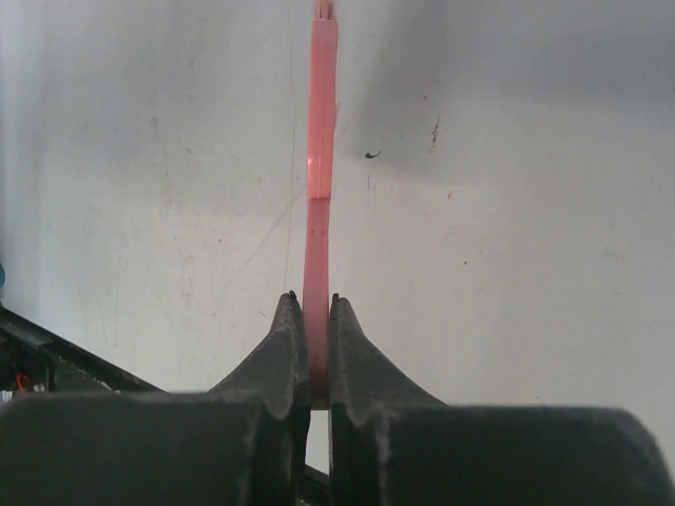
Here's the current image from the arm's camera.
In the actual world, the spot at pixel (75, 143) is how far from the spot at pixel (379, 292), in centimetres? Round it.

41cm

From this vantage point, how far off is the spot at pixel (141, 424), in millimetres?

32mm

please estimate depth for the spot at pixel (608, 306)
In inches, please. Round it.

10in

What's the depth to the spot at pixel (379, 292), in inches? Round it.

13in

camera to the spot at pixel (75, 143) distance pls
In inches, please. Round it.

20in

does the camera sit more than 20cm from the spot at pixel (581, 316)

Yes

